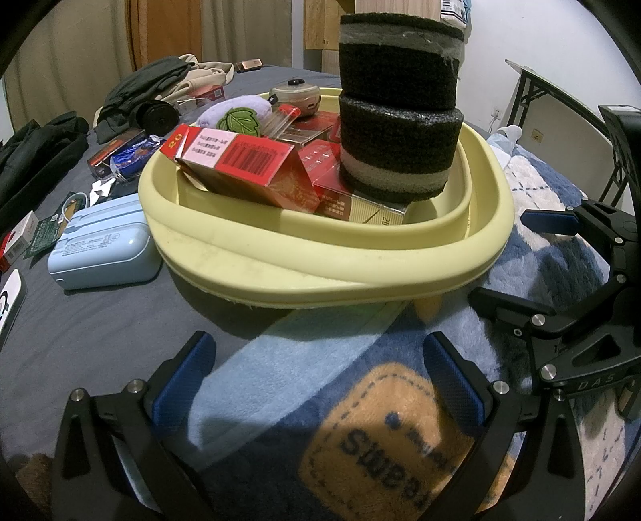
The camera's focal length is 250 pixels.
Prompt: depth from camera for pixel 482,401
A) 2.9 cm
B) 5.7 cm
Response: B) 5.7 cm

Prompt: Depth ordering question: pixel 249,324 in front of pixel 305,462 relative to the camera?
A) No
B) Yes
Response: A) No

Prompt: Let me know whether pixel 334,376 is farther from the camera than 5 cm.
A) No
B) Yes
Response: B) Yes

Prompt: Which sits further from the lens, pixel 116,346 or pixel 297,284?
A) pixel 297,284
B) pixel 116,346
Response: B) pixel 116,346

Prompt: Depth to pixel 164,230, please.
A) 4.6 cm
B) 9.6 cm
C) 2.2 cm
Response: B) 9.6 cm

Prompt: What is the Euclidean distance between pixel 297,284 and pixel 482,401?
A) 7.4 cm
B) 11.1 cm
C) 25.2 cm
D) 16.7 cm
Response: A) 7.4 cm

